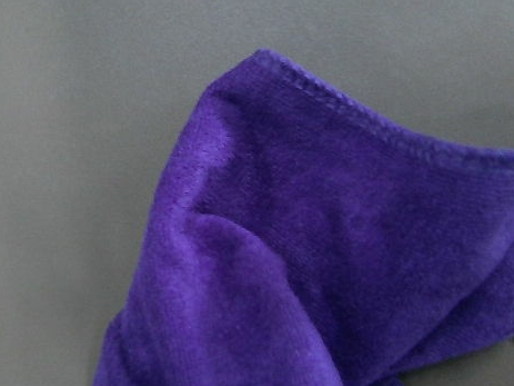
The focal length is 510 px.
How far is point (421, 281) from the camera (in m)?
0.146
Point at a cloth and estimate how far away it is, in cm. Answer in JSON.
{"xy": [334, 249], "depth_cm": 16.0}
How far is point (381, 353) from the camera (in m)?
0.158
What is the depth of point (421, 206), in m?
0.142
